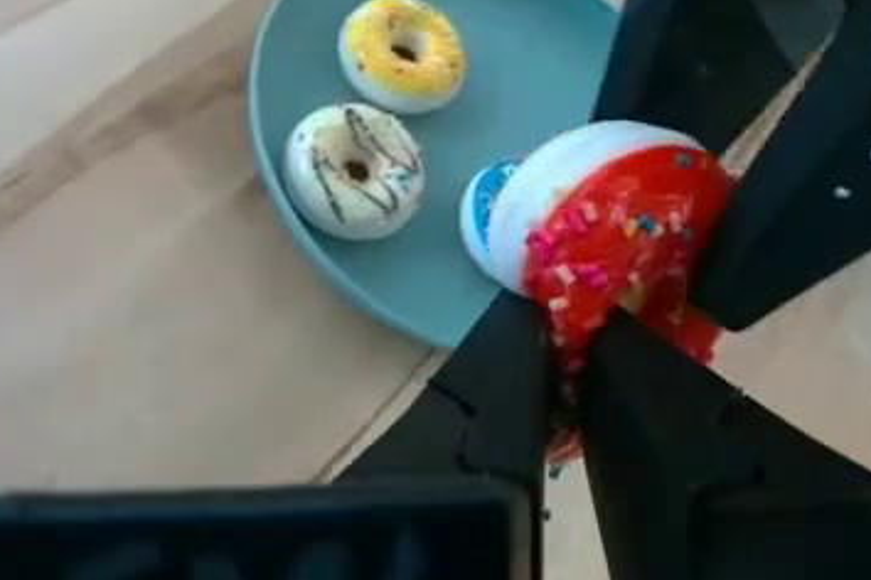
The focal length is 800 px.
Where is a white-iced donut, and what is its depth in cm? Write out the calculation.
Location: (355, 158)
Endpoints: (284, 172), (421, 172)
Size in pixels = 421 - 284 = 137 px
Real size ~ 4.7 cm
Distance from the camera = focal length * real size / size in pixels = 800 * 4.7 / 137 = 27.4 cm
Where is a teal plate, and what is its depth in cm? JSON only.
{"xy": [535, 20], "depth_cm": 35.6}
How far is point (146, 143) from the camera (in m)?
0.262
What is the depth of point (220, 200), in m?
0.265
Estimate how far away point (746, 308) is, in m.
0.105
